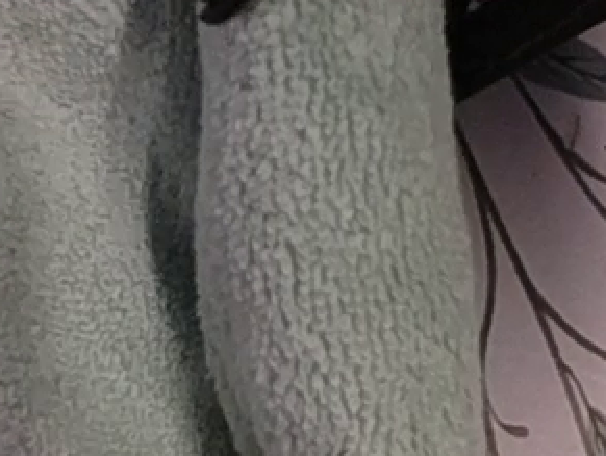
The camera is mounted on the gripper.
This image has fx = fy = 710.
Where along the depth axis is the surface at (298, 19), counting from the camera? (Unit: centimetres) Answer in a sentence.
From the viewpoint of this photo, the surface at (298, 19) is 8.4 centimeters away.

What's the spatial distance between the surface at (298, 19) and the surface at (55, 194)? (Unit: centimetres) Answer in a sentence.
The distance separating the surface at (298, 19) and the surface at (55, 194) is roughly 5.0 centimeters.

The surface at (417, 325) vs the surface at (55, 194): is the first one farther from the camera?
No

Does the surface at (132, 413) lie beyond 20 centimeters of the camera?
No

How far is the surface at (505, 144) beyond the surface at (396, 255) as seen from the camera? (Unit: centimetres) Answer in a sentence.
Along the optical axis, the surface at (505, 144) lies beyond the surface at (396, 255) by 4.5 centimeters.

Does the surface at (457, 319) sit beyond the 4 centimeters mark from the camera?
Yes

